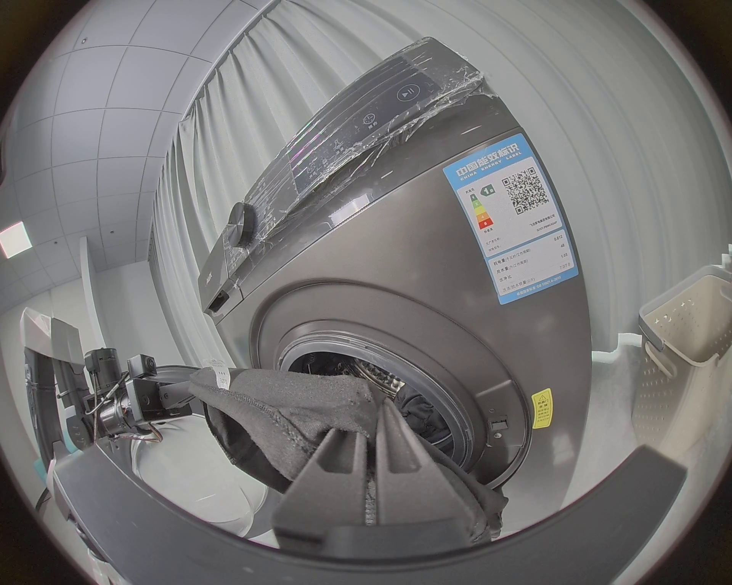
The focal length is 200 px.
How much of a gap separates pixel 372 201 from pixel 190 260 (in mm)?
1575

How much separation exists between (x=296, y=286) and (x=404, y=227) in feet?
0.464

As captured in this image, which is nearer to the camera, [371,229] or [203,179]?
[371,229]

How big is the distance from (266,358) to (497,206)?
390 mm

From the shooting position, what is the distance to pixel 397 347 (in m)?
0.198

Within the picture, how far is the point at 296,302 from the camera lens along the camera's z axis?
23.7 centimetres

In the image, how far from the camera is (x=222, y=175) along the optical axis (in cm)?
89.2

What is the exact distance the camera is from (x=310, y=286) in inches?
8.50

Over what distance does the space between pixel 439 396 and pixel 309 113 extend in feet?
3.551

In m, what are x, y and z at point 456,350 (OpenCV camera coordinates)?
(0.081, 0.054, 0.167)

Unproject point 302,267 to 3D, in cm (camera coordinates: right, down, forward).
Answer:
(-7.1, -2.6, 21.0)

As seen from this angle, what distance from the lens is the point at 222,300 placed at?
327 millimetres

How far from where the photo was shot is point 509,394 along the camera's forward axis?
5.95 inches

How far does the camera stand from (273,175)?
20.1 cm

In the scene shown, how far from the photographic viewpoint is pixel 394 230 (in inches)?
6.12

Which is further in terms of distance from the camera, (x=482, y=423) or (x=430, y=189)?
(x=482, y=423)

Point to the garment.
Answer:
(298, 415)

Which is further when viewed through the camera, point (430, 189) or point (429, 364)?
point (429, 364)
